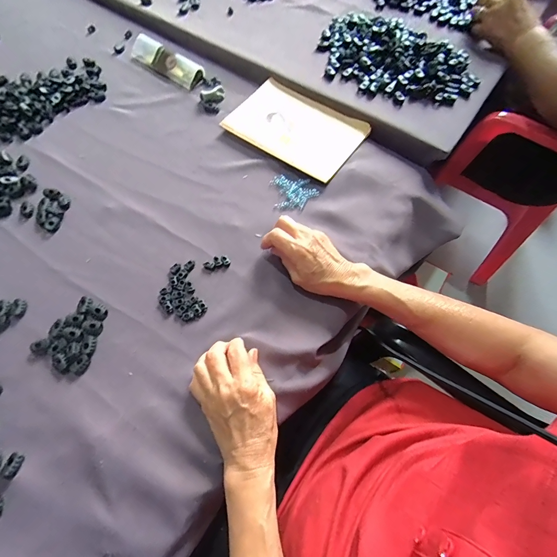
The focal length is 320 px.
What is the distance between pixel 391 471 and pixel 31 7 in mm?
1081

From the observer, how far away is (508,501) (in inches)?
7.99

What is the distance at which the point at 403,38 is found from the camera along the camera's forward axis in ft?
1.94

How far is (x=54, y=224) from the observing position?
452 mm

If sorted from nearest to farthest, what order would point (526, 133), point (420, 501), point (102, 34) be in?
1. point (420, 501)
2. point (526, 133)
3. point (102, 34)

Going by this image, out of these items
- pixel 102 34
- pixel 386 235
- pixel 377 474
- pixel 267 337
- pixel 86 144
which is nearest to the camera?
pixel 377 474

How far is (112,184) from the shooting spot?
1.601ft

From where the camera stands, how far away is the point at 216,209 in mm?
476

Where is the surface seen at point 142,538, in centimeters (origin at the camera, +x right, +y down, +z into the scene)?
(-13.0, 25.0, 30.5)

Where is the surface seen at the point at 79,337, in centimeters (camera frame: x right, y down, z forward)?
(-23.9, 7.1, 38.3)

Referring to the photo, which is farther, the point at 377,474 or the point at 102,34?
the point at 102,34

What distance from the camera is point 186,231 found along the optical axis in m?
0.46

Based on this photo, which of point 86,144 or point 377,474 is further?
point 86,144

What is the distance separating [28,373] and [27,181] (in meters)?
0.29

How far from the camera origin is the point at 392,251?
0.48 metres

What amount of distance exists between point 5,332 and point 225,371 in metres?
0.29

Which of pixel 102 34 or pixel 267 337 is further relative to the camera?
pixel 102 34

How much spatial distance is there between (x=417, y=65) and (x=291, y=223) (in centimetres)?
40.6

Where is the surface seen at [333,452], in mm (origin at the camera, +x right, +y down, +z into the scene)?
(61, 193, 354)

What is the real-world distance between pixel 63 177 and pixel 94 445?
1.279ft

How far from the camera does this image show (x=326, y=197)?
1.563 ft

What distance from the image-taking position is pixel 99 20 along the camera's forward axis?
678 millimetres

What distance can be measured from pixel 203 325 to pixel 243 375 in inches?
4.05
